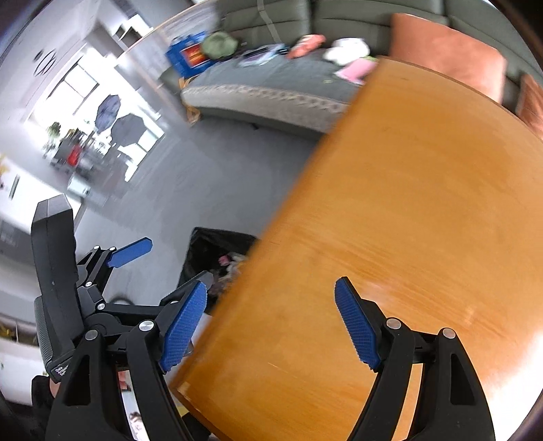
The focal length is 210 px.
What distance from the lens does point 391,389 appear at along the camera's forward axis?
0.039 meters

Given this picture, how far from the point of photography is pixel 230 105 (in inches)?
40.15

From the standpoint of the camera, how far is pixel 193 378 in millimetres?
200

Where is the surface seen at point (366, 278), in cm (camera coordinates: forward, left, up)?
(19.0, -9.6, -5.7)

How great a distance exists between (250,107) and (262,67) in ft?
0.841

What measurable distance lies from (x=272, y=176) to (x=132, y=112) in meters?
3.568

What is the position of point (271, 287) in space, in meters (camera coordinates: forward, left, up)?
(0.218, 0.000, -0.072)

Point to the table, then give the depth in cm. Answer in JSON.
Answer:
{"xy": [408, 220], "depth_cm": 19.4}

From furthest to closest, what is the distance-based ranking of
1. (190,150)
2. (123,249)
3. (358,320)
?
(190,150) → (123,249) → (358,320)

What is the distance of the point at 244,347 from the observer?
0.657ft

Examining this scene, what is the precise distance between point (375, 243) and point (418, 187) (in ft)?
0.297

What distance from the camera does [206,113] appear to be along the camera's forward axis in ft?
4.455

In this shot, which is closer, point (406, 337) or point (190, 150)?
point (406, 337)

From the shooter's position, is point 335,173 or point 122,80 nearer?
point 335,173

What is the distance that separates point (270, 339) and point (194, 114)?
1.715 m

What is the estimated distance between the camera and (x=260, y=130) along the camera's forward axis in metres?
1.303

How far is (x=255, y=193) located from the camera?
1122 millimetres

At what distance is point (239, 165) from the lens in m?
1.240
